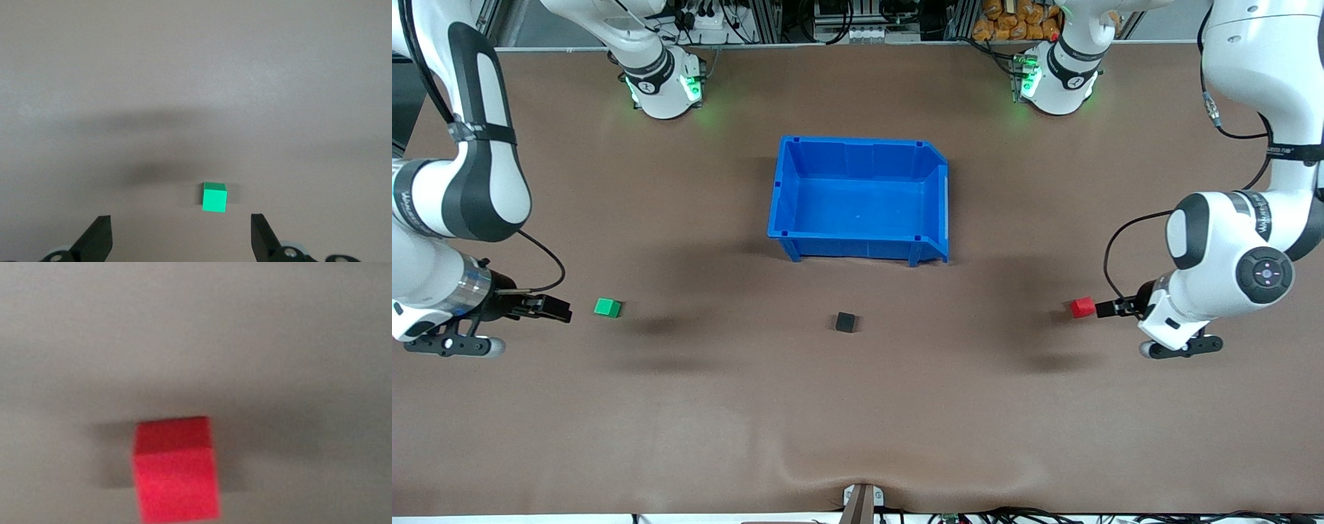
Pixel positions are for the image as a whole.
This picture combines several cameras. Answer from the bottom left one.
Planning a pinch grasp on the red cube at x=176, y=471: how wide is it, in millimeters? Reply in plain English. Roughly 34 millimeters.
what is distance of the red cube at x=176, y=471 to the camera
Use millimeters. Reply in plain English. Maybe 243 millimeters.
